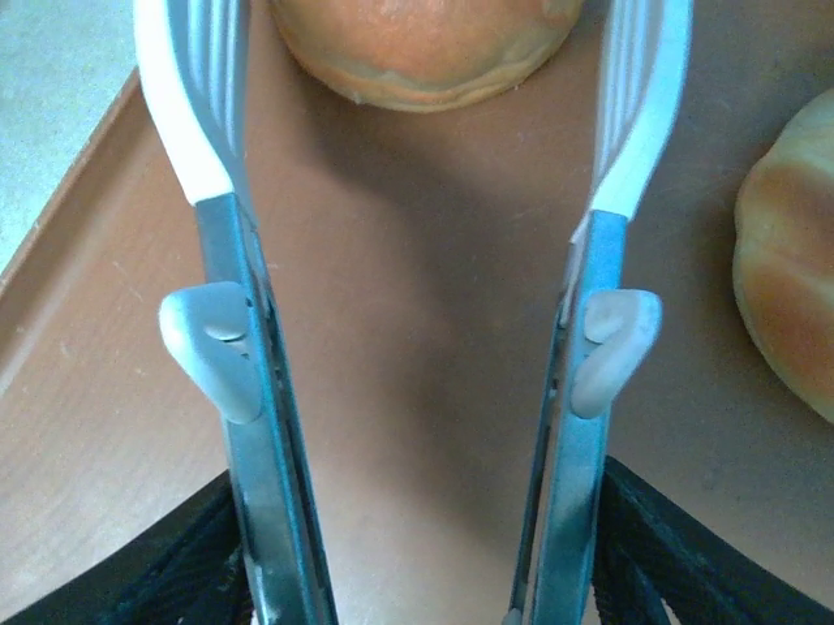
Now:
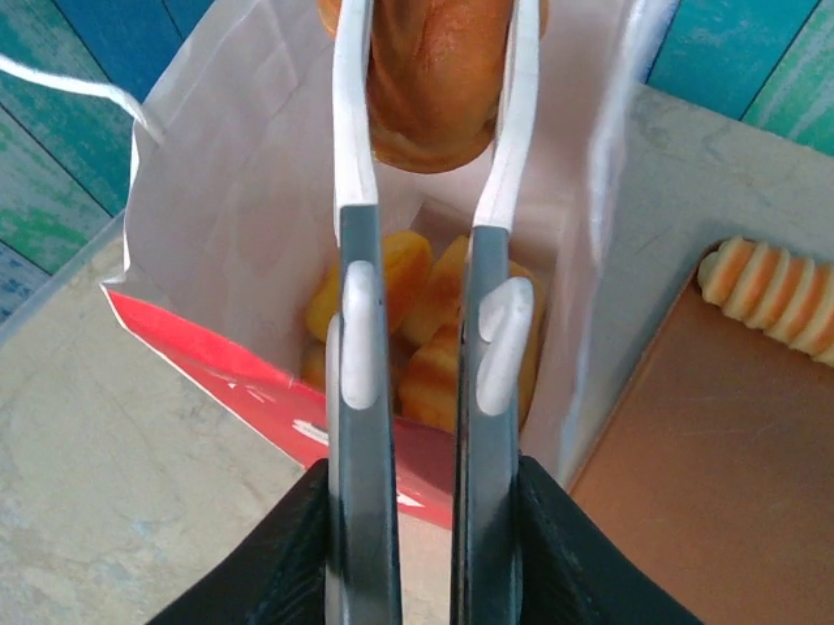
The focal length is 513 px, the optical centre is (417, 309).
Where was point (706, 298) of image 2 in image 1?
out of view
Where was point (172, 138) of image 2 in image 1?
out of view
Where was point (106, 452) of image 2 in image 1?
out of view
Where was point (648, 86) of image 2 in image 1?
out of view
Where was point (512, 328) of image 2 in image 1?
moved
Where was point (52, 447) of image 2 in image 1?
out of view
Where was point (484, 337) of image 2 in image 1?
moved
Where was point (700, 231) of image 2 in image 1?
out of view
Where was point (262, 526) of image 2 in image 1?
on the gripper
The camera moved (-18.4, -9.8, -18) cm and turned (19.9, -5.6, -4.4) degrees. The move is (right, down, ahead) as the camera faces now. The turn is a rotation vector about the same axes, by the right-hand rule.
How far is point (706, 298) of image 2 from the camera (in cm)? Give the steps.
Same point in image 1: out of view, so can't triangulate
Estimated depth ≈ 37.0 cm
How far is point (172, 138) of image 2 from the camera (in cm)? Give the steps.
Same point in image 1: out of view, so can't triangulate
Estimated depth ≈ 15.3 cm
